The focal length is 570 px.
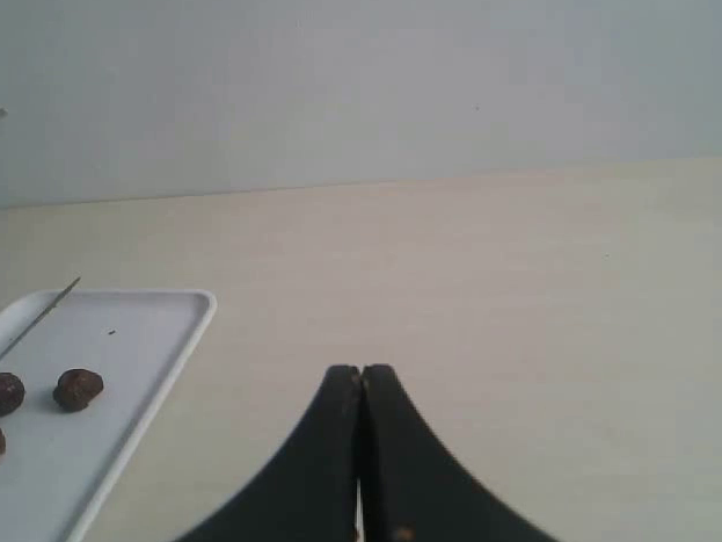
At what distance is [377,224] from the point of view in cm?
60.9

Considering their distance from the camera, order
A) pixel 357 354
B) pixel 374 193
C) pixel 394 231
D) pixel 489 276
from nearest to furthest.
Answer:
pixel 357 354
pixel 489 276
pixel 394 231
pixel 374 193

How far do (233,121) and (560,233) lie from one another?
38.2 cm

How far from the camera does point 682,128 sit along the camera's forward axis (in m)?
0.656

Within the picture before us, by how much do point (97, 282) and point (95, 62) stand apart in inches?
10.17

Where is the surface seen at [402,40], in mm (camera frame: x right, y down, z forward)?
(44, -246, 602)

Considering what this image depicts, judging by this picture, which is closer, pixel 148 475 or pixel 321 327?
pixel 148 475

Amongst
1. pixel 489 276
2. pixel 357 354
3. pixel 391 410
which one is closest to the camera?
pixel 391 410

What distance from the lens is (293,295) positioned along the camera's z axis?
19.84 inches

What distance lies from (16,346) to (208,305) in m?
0.151

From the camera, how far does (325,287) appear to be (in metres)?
0.511

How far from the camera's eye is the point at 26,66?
2.073 feet

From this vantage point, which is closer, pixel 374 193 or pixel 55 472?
pixel 55 472

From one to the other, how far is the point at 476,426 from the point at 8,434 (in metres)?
0.307

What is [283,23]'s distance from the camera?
0.596 metres

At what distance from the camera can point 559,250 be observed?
53.8 centimetres

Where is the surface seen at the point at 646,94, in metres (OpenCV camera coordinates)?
(0.317, -0.196, 0.635)

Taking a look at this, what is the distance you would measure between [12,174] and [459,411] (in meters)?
0.630

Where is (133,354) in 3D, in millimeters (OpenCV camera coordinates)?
(-177, 65, 450)

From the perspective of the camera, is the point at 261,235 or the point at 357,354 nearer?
the point at 357,354

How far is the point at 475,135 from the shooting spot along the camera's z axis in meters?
0.662

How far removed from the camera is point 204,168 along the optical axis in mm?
693

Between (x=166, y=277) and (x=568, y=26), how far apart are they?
0.481 metres
